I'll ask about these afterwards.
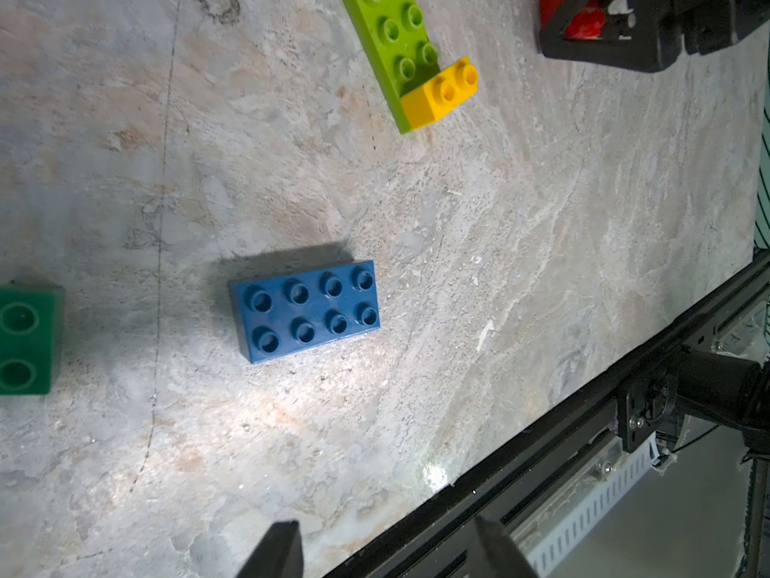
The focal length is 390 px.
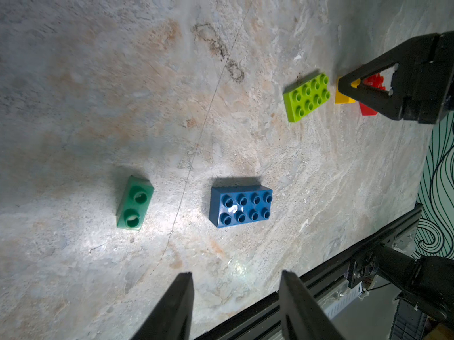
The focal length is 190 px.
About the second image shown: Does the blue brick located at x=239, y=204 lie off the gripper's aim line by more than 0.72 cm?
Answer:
Yep
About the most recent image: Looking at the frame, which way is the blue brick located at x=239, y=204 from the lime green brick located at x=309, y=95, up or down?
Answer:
down
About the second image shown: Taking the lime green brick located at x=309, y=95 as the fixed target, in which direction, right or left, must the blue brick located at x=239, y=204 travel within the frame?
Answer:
right
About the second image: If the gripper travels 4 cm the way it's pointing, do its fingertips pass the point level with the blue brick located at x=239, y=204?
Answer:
Nope
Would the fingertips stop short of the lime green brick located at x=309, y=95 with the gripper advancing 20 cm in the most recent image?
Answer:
Nope
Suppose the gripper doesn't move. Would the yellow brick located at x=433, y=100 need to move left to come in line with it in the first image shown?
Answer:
Yep
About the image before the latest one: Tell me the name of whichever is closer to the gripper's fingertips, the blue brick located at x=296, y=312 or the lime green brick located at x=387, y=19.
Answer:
blue brick
